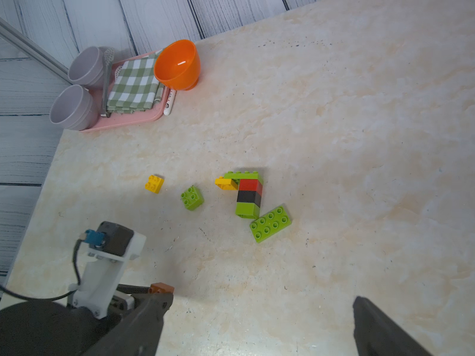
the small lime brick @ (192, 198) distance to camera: 0.367 metres
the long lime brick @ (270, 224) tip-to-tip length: 0.064 metres
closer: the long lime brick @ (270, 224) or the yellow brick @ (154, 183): The long lime brick
